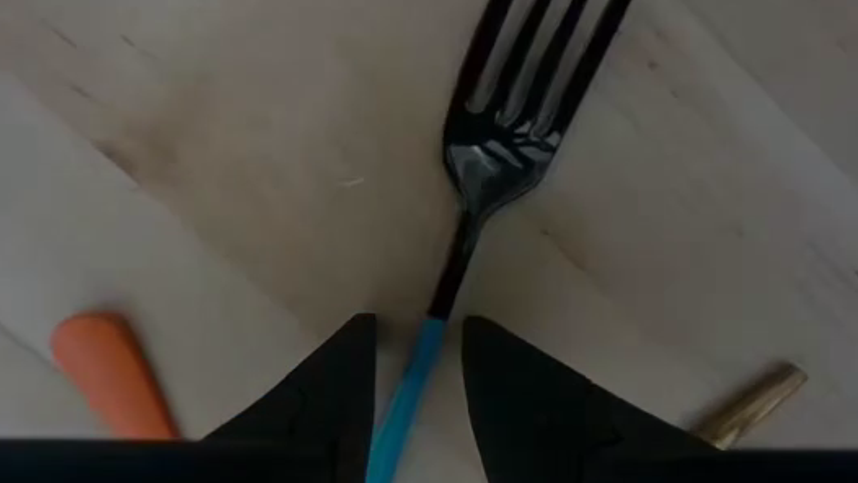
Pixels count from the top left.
Are my finger tips less than 2 centimetres off from the dark-headed fork located at x=499, y=134? Return a boolean.
=> False
